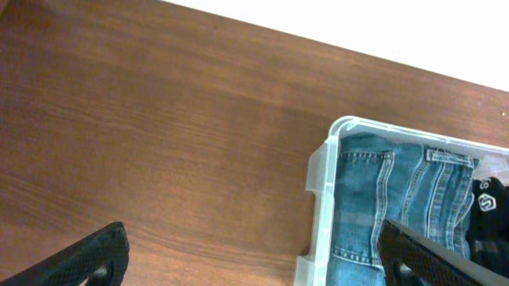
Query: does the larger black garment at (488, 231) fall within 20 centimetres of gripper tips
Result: no
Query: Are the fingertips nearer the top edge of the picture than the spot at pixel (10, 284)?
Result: yes
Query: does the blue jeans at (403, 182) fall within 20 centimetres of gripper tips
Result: no
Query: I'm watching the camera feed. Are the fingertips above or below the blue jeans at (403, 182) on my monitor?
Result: below
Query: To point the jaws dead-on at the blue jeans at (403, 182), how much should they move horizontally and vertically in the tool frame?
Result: right: 18.8 centimetres, down: 11.5 centimetres
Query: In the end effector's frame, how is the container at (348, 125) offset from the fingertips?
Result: right: 11.8 centimetres, down: 5.0 centimetres, forward: 23.1 centimetres
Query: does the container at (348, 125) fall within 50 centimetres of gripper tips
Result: yes
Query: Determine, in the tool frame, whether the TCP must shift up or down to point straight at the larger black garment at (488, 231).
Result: down
